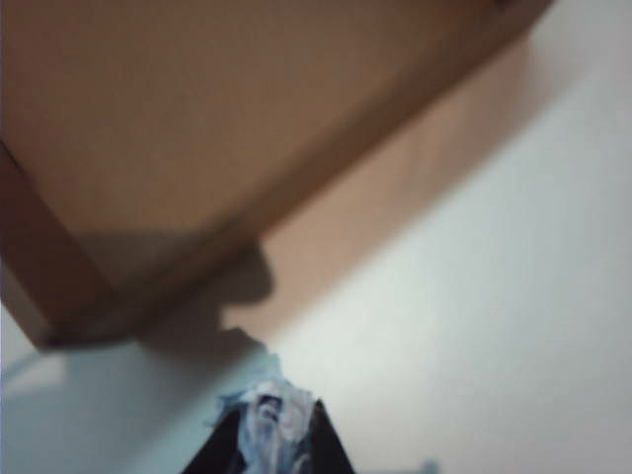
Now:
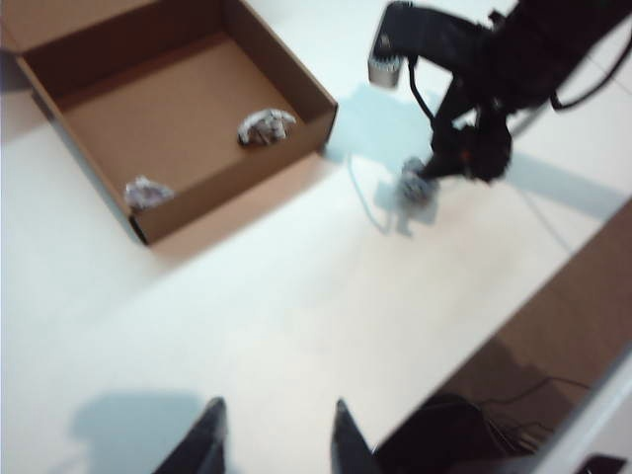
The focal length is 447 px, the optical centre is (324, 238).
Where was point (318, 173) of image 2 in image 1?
[510, 108]
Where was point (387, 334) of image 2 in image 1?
out of view
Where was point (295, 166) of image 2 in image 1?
[457, 92]
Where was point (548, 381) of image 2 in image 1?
out of view
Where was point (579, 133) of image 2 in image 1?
out of view
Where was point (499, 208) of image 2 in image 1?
out of view
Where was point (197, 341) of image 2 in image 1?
out of view
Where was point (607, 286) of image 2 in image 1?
out of view
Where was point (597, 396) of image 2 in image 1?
out of view
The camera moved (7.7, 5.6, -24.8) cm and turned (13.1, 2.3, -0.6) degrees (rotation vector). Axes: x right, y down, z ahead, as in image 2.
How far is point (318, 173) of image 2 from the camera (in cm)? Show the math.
Match in image 1: (510, 108)
Lens distortion: small
Corrected for the turn = (510, 108) rotated by (-13.1, -2.3, 0.6) degrees = (483, 217)
Shift in x = 483 − 318 = 165 px
Pixels from centre = 483 − 324 = 159 px
Depth = (focal length × move right − pixels from centre × move ahead) ÷ shift = (447 × 7.7 − 159 × (-24.8)) ÷ 165 = (3441.9 − (-3943.2)) ÷ 165 = 7385.1 ÷ 165 = 44.8 cm
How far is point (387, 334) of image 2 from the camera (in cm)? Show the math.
Match in image 1: out of view, so can't triangulate
Depth by eye ≈ 39.6 cm
